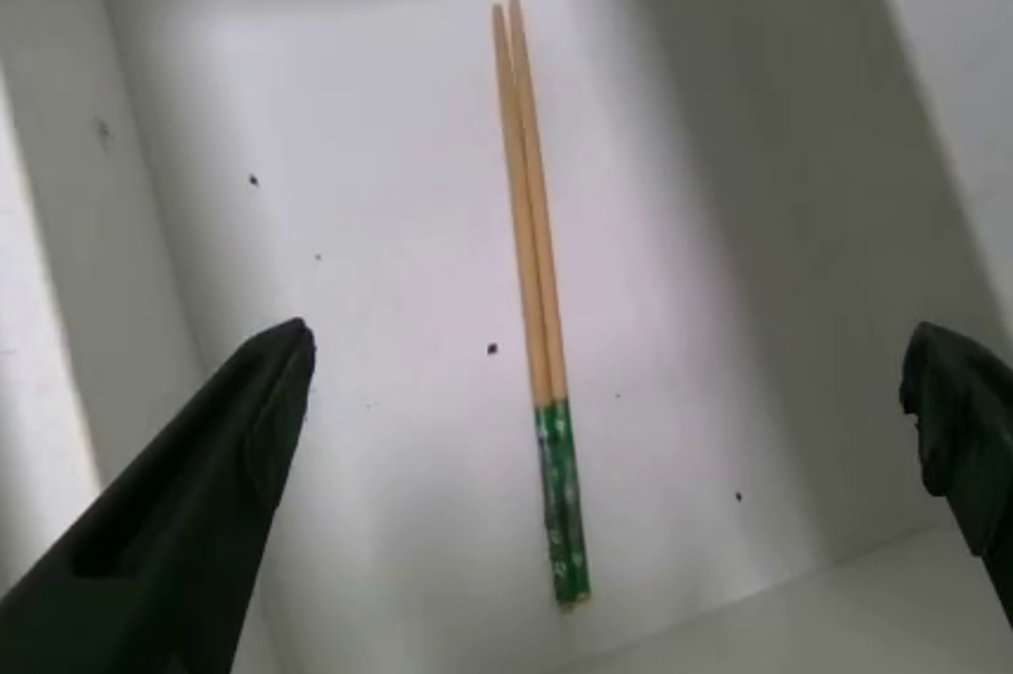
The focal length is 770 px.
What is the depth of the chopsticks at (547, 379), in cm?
30.7
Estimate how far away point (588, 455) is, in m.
0.296
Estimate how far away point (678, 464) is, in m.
0.303
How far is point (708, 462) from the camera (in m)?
0.306
